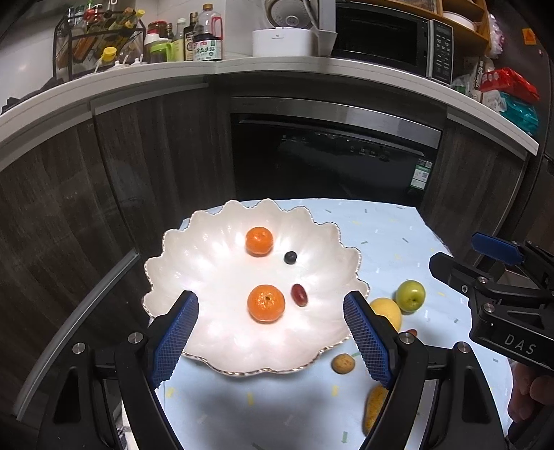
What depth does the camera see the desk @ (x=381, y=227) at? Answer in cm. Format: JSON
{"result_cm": 43.8}

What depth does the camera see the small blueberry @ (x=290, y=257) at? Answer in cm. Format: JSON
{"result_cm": 34.4}

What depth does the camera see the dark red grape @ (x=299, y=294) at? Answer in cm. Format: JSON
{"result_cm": 28.6}

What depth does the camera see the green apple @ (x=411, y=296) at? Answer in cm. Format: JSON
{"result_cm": 26.1}

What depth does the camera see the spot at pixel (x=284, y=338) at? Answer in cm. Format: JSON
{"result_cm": 24.7}

